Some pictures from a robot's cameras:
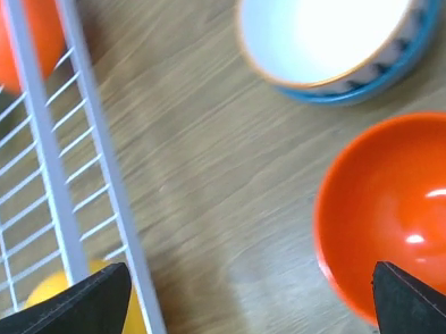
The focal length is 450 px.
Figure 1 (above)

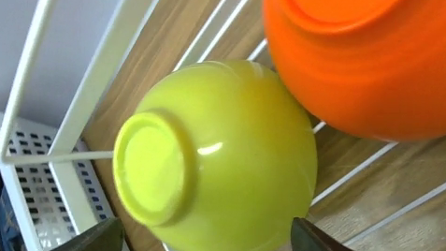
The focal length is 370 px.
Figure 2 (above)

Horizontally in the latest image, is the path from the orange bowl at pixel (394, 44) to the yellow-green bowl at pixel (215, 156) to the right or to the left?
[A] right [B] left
[B] left
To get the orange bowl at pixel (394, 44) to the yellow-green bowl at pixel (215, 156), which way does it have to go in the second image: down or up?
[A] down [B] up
[A] down
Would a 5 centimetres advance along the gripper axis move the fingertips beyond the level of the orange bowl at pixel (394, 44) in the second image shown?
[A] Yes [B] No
[A] Yes
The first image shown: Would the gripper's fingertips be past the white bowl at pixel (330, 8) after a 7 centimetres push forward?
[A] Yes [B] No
[B] No
